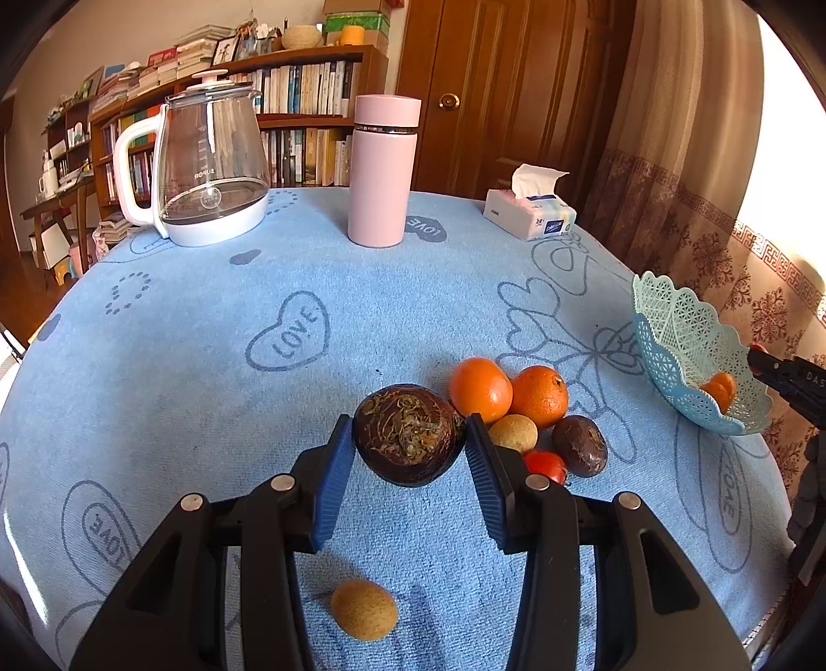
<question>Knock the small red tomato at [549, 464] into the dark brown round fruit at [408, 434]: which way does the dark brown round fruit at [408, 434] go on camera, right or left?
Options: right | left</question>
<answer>left</answer>
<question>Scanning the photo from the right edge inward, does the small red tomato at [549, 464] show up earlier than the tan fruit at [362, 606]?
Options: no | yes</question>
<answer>yes</answer>
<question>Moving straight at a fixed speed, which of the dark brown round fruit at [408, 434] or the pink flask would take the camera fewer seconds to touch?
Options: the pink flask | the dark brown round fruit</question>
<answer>the dark brown round fruit</answer>
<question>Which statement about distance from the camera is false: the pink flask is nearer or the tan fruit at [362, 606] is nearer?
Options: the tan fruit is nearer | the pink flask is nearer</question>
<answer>the pink flask is nearer</answer>
